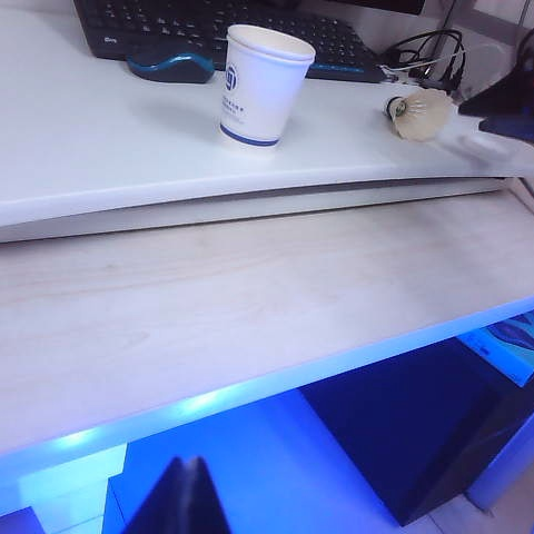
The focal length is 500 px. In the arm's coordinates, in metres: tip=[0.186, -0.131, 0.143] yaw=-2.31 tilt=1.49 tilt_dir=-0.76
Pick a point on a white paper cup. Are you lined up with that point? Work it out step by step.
White paper cup: at (268, 61)
Spot straight below the gripper: below the image
Error right in the image ≈ 0.028 m
Error up in the image ≈ 0.354 m
Image right, in the arm's axes = (cos(yaw), sin(yaw)) = (cos(-2.31), sin(-2.31)) = (-0.674, -0.739)
Image up, in the arm's axes = (-sin(yaw), cos(yaw)) = (0.739, -0.674)
Move = error right · image right + error up · image up = 0.028 · (-0.674, -0.739) + 0.354 · (0.739, -0.674) = (0.243, -0.259) m
Goal = tip + move = (0.186, -0.131) + (0.243, -0.259) = (0.429, -0.390) m
Distance to move = √(0.243² + (-0.259)²) = 0.355 m
Lined up (within 0.02 m)? 0.355 ≥ 0.02, so no
